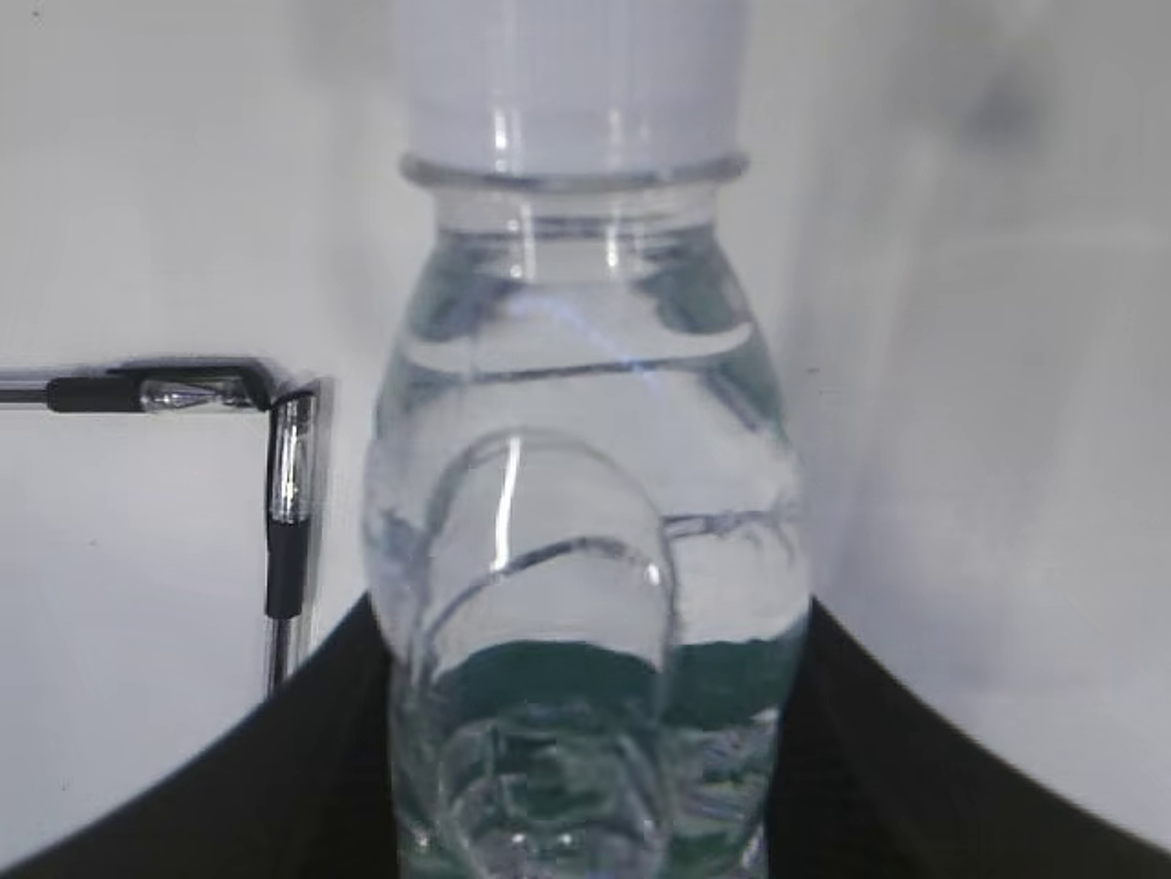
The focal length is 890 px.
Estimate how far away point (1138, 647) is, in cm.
23.0
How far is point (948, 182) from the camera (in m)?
0.207
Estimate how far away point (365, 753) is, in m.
0.078
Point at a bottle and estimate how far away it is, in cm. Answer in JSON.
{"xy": [579, 315], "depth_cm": 24.1}
